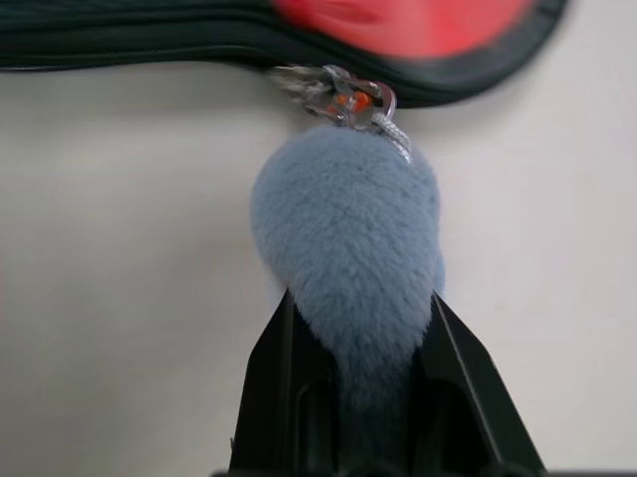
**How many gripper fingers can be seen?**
Two

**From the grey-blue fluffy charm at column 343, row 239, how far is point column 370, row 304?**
Approximately 1.2 centimeters.

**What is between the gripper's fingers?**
A fluffy grey-blue charm

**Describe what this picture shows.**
A black gripper holds a fluffy grey-blue charm that is clipped to a dark item with a red patch, over a pale surface.

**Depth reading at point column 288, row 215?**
The camera is 7.3 centimeters from point column 288, row 215.

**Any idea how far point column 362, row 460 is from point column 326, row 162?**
Straight line: 5.2 centimeters.

